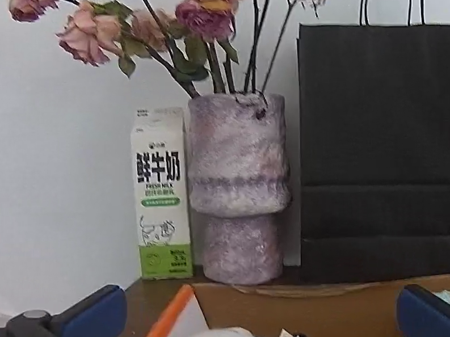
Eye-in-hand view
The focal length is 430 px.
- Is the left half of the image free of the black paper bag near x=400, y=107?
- Yes.
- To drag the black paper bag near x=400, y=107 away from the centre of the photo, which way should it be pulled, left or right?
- Right.
